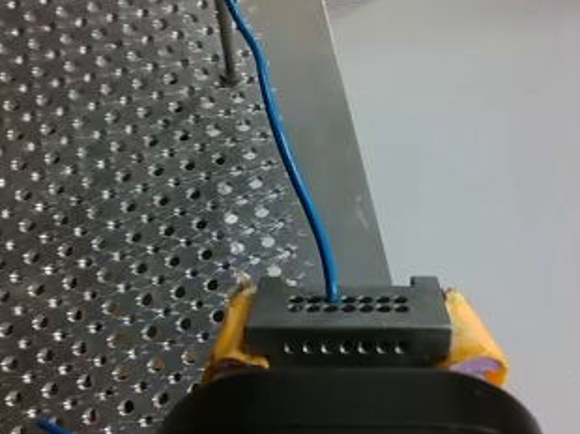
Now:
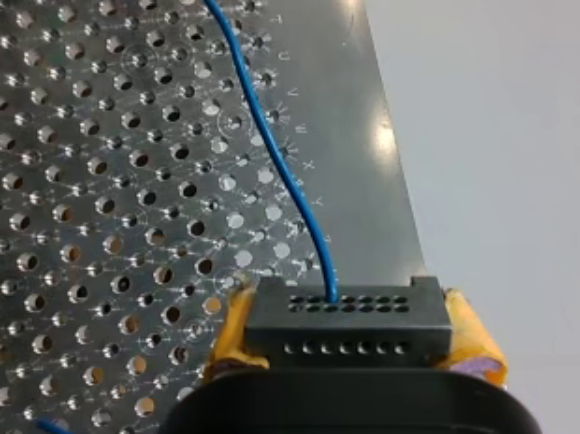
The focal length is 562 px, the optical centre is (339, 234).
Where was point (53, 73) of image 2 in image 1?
[116, 254]
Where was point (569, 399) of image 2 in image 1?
out of view
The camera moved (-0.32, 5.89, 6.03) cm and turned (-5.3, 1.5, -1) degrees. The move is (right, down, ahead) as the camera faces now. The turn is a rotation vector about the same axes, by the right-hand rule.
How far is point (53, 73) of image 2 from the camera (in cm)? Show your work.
Match in image 1: (116, 254)
Lens distortion: small
With the camera's turn undone = (116, 254) rotated by (5.3, -1.5, 1) degrees = (99, 198)
Parallax in y = 198 - 73 = 125 px
Pixels from centre = 198 - 234 = -36 px
Depth = (focal length × move down - pixels from centre × move ahead) / parallax = (562 × 5.89 - (-36) × 6.03) / 125 = (3310.18 - (-217.08)) / 125 = 3527.26 / 125 = 28.2 cm
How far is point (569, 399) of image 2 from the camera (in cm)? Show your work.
Match in image 1: out of view, so can't triangulate
Depth ≈ 30.7 cm
